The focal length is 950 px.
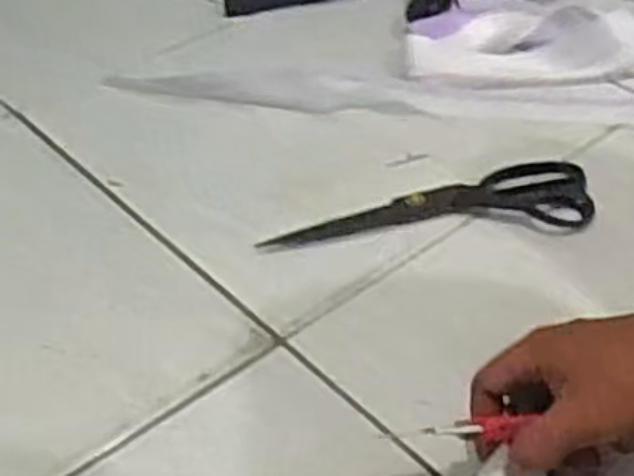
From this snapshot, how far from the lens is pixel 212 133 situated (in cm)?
80.4

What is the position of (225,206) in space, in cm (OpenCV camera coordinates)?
(-6.7, -2.4, 72.2)

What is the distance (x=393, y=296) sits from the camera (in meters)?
0.635

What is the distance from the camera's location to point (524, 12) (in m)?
0.876

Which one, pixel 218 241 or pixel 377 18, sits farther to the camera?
pixel 377 18

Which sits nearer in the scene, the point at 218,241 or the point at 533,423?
the point at 533,423

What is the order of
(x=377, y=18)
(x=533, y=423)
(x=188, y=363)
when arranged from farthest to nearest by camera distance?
(x=377, y=18) → (x=188, y=363) → (x=533, y=423)

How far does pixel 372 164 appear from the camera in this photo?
0.752m

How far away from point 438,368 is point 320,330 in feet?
0.270

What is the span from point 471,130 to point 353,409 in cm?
29.4

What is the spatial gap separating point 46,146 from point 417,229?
33.3cm

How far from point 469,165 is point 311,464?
0.948ft

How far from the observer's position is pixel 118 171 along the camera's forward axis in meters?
0.770

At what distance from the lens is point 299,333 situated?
61.8cm

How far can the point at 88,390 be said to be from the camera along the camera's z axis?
2.003 ft

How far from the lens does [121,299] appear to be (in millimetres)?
675

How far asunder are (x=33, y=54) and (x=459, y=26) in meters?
0.401

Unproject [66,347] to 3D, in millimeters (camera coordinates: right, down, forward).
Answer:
(-160, 70, 641)

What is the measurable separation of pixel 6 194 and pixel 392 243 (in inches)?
12.31

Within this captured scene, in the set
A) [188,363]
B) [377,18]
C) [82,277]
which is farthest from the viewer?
[377,18]

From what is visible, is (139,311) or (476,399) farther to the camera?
(139,311)

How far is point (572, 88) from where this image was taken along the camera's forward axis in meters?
0.807

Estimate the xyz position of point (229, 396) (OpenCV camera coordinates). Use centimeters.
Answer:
(-5.1, 9.5, 58.3)
